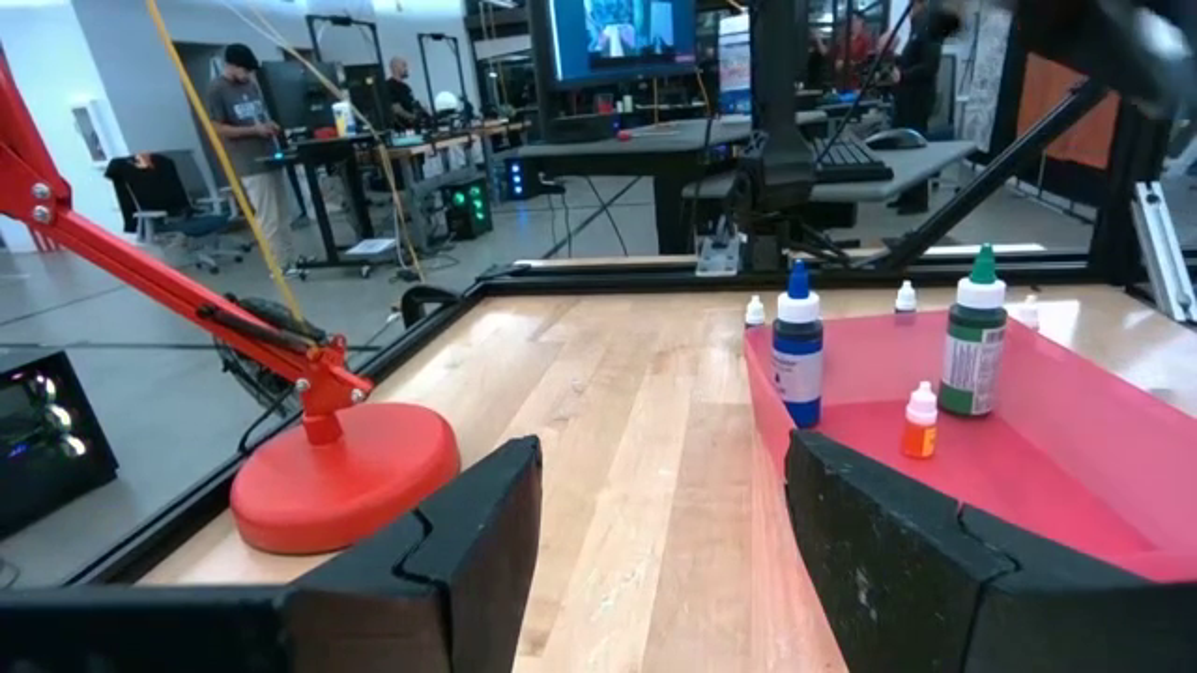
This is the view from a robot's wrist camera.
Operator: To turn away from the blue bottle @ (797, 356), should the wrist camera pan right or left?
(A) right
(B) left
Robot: (B)
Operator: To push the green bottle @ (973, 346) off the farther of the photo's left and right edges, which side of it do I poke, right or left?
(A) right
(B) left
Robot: (A)
